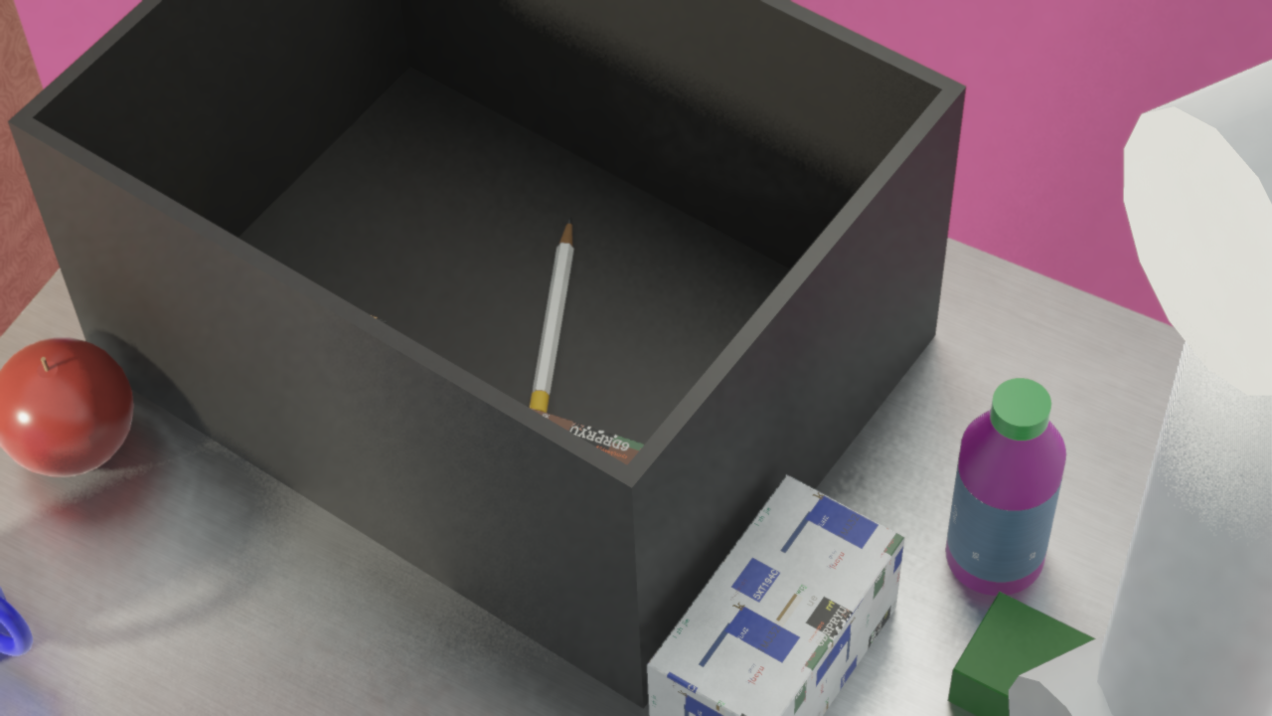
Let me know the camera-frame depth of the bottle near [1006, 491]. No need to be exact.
Roughly 126 cm
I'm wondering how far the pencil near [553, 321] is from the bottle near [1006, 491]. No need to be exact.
Roughly 32 cm
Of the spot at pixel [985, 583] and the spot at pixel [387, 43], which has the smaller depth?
The spot at pixel [985, 583]
